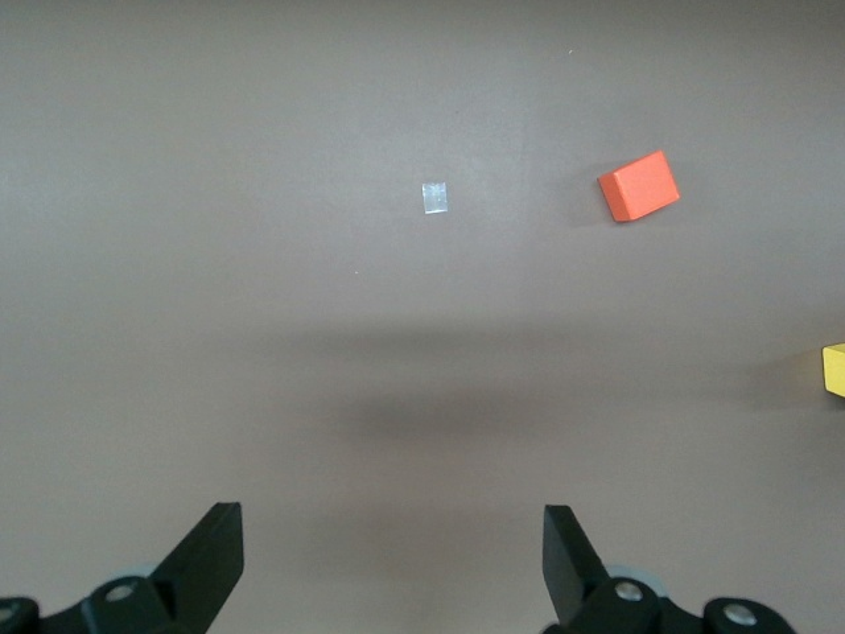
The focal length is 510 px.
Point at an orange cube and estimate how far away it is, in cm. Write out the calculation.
Location: (638, 188)
Endpoints: (629, 164), (650, 212)
Apparent span = √((650 - 629)² + (212 - 164)²) = 52 px
Real span ≈ 4.9 cm
Depth = focal length × real span / apparent span = 510 × 4.9 / 52 = 48.1 cm
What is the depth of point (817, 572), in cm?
58.5
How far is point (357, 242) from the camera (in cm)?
53.8
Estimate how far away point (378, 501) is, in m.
0.584
